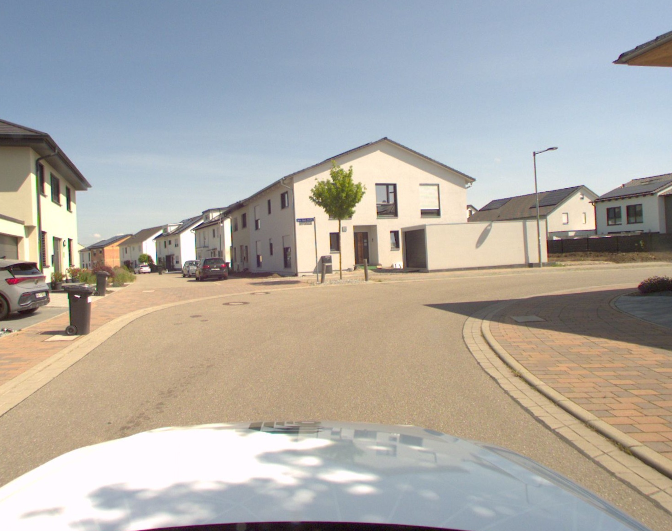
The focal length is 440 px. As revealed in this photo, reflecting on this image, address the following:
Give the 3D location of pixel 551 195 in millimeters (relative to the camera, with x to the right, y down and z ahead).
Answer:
(29381, -9763, 65988)

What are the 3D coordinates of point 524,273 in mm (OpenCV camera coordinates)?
(8508, 356, 21918)

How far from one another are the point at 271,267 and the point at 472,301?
21.2m

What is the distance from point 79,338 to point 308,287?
11024 mm

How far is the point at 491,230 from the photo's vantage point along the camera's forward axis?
2587 centimetres

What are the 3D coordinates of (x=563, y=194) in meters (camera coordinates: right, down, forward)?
(29.99, -9.57, 64.06)

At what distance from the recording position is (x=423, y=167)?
30.8 metres

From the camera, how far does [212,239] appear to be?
180 ft

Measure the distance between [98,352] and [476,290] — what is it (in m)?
12.4

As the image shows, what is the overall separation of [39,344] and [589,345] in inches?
341

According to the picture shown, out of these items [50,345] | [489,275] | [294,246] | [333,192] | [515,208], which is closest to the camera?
[50,345]

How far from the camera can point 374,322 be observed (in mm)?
9342

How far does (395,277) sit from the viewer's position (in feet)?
72.2

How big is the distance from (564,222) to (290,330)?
62.0 metres

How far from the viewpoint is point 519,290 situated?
15.4m

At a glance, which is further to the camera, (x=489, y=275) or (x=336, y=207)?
(x=489, y=275)

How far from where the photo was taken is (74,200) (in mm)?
24019

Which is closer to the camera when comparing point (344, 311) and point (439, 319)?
point (439, 319)

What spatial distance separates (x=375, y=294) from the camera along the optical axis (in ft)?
49.7

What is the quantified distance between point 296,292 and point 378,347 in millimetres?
9388

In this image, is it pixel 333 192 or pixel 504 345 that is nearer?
pixel 504 345

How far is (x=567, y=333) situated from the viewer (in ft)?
25.9

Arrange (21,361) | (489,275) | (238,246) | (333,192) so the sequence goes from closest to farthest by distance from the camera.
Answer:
(21,361) → (333,192) → (489,275) → (238,246)
